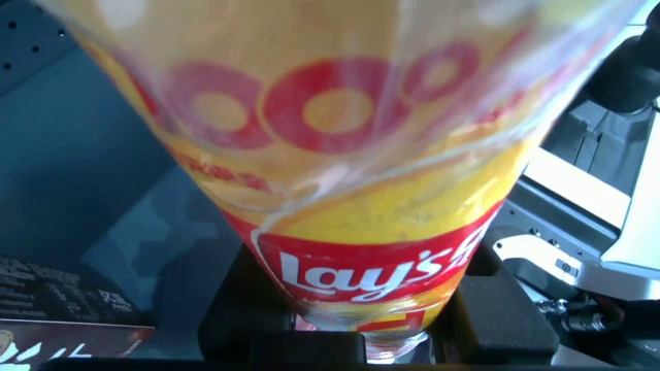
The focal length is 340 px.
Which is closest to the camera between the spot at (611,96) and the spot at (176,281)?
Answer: spot at (176,281)
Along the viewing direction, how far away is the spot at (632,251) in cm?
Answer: 37.6
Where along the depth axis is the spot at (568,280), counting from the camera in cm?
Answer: 35.3
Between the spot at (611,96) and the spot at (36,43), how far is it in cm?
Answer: 60.1
